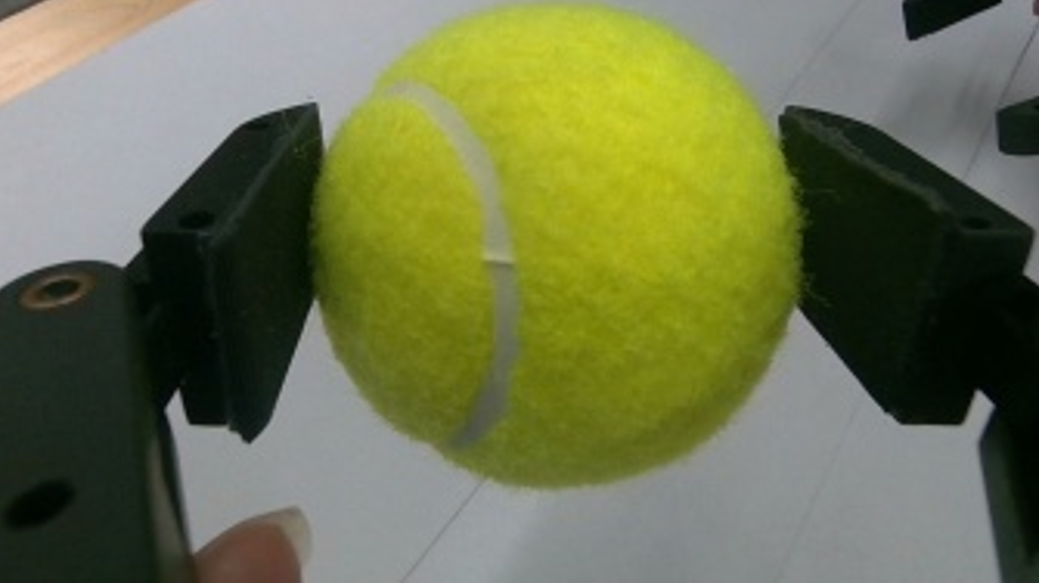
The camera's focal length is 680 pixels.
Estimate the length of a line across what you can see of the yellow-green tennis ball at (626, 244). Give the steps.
Real size: about 6.7 cm
Endpoints: (314, 244), (798, 244)
Size in pixels = 798 - 314 = 484 px
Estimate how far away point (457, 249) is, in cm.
8.2
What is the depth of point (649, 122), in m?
0.083
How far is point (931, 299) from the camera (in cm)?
7.8
